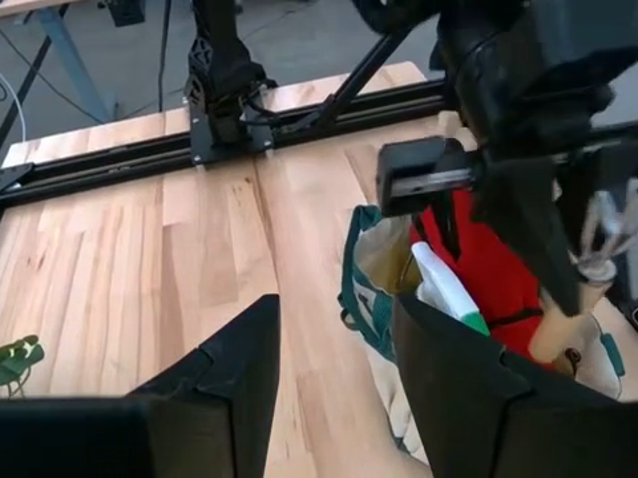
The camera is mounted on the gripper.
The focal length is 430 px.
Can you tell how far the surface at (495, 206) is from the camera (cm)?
Roughly 24 centimetres from the viewpoint.
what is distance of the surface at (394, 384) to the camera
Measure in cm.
Around 34 centimetres.
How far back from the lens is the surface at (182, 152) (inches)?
The camera is 27 inches from the surface at (182, 152).
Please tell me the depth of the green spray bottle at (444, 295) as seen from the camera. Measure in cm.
29 centimetres, roughly.
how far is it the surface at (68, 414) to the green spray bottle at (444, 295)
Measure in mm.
Roughly 275 millimetres.
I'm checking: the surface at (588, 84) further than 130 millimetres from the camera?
yep
